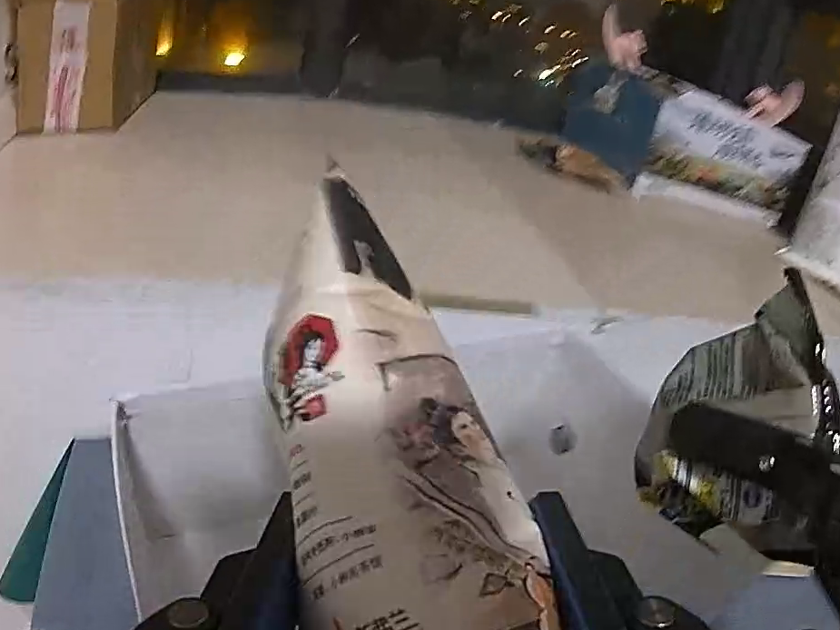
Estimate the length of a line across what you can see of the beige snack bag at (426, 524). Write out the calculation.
True size ≈ 4.4 cm
Edge pixels: (296, 554), (524, 503)
Apparent size = √((524 - 296)² + (554 - 503)²) = 234 px
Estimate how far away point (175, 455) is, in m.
0.269
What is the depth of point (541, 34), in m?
0.753
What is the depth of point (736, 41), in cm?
77.4
